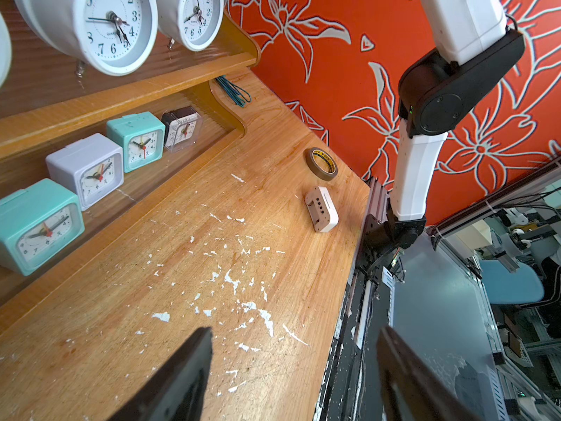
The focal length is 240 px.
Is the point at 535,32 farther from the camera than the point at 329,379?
Yes.
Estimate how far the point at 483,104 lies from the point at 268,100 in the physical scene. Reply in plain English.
Around 588 mm.
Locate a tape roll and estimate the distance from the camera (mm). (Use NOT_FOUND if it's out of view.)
317,168, 610 mm
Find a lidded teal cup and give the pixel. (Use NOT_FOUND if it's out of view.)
NOT_FOUND
